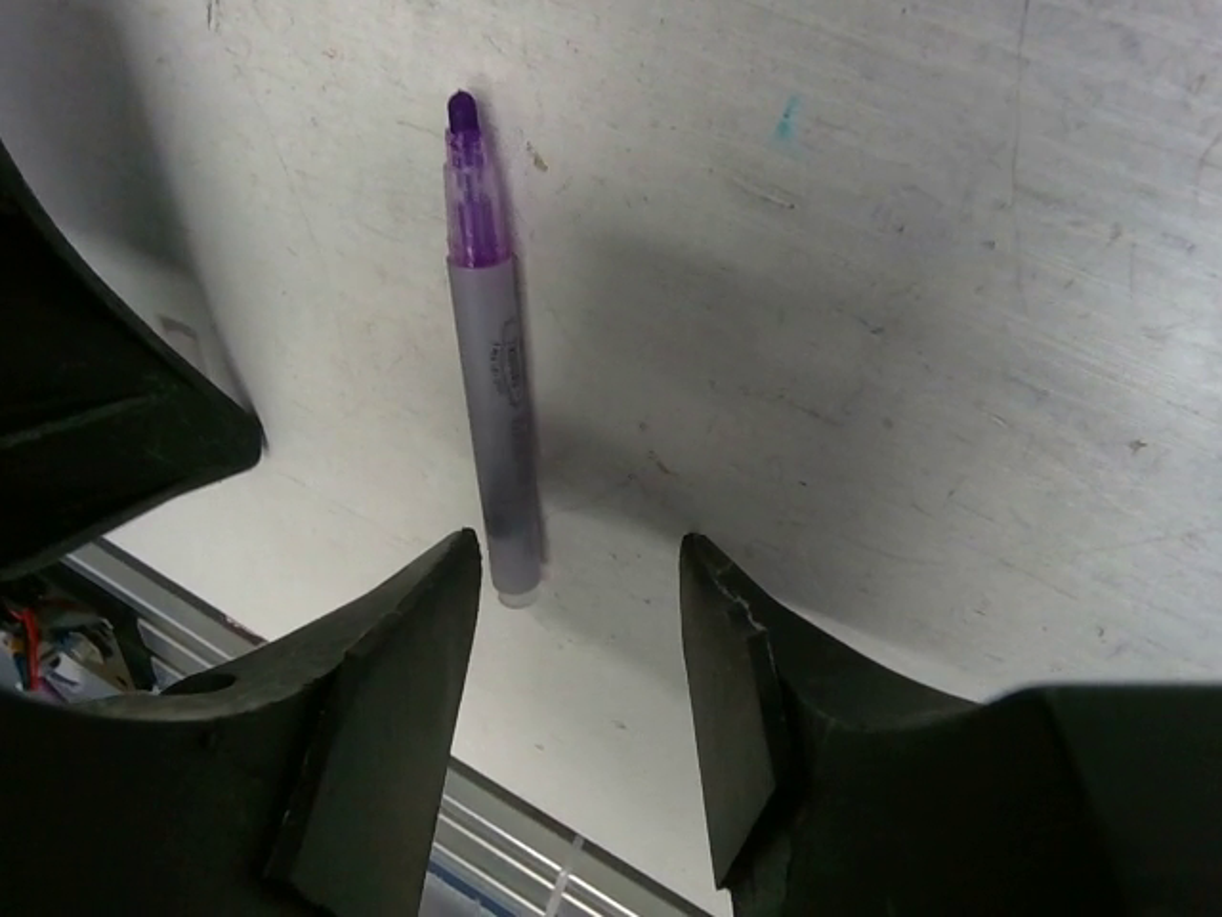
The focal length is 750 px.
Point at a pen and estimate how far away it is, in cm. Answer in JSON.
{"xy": [482, 268], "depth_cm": 12.7}
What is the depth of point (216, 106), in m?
0.14
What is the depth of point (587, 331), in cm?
13.1
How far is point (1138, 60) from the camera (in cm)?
8.0
